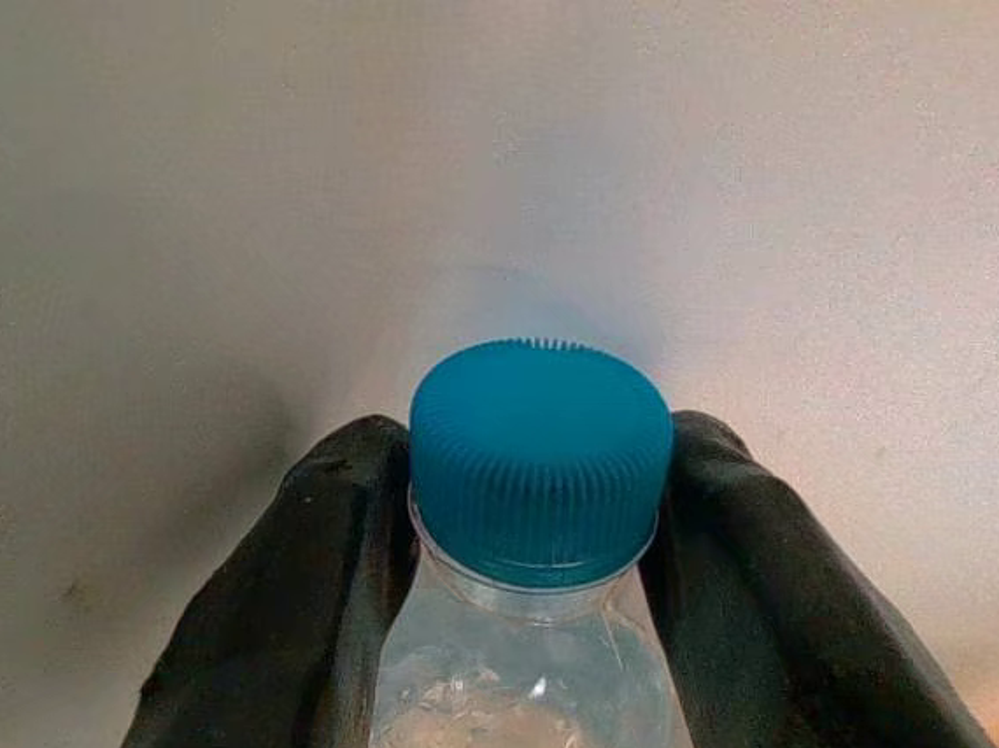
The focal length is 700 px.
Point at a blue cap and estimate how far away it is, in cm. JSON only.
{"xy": [542, 458], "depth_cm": 7.5}
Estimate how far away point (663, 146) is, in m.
0.089
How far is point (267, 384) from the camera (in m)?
0.099
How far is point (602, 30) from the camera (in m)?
0.082
